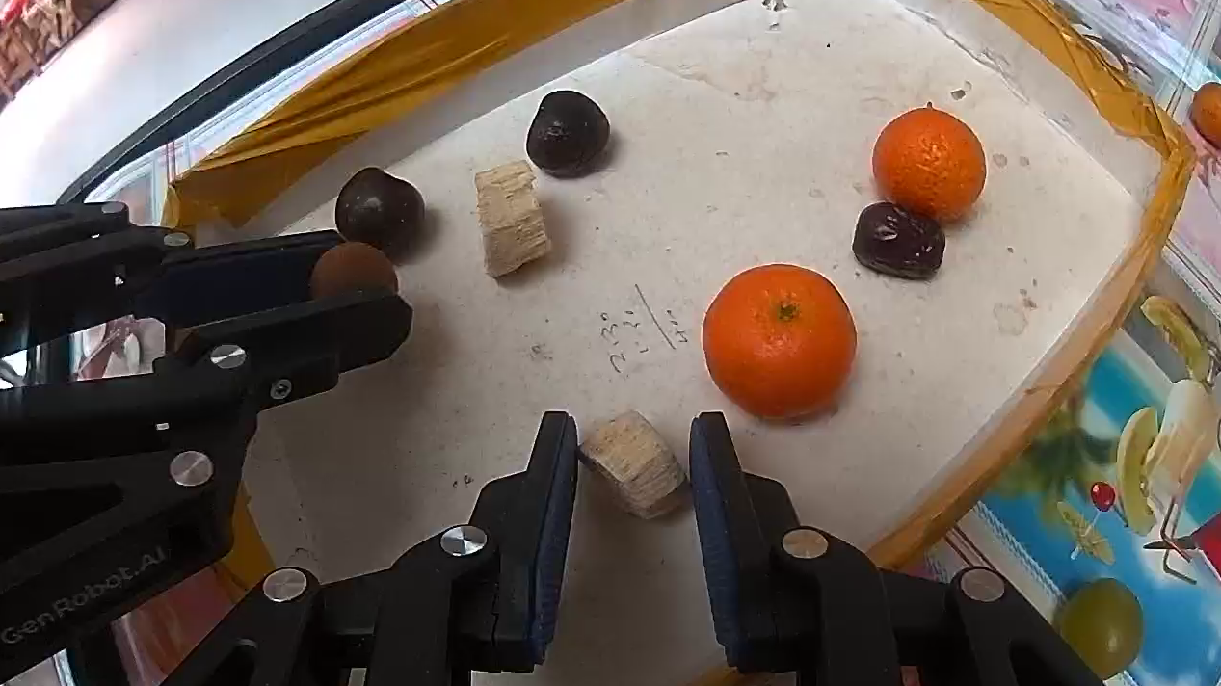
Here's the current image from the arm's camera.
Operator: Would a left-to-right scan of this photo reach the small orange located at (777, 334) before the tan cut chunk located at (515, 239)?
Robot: No.
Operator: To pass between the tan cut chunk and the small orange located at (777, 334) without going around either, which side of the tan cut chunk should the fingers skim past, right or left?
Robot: Right.
